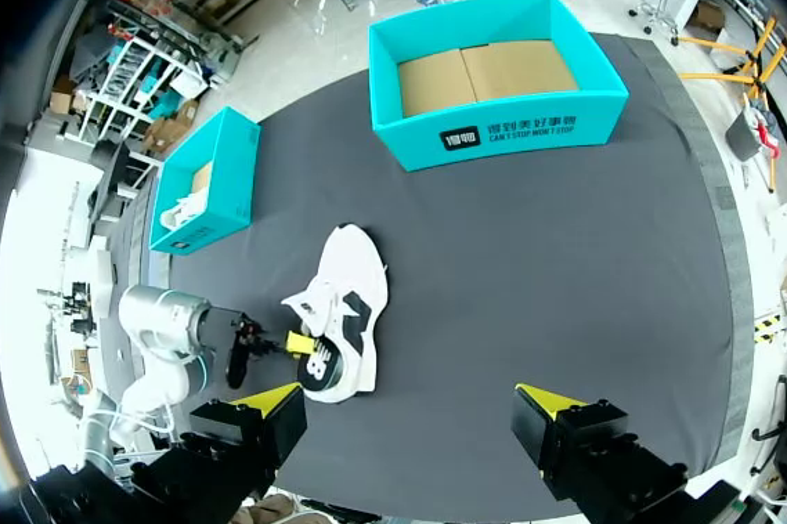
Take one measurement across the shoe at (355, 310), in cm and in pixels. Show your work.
True size ≈ 13.7 cm
Edge pixels: (301, 321), (386, 304)
Size in pixels = √((386 − 301)² + (321 − 304)²) = 87 px
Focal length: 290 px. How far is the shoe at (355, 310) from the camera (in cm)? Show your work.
Distance from the camera = focal length × true size ÷ size in pixels = 290 × 13.7 ÷ 87 = 45.7 cm
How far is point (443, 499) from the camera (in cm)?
42.0
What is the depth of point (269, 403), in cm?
9.9
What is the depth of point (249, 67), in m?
2.03
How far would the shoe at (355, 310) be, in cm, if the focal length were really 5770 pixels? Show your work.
Distance from the camera = focal length × true size ÷ size in pixels = 5770 × 13.7 ÷ 87 = 908.6 cm
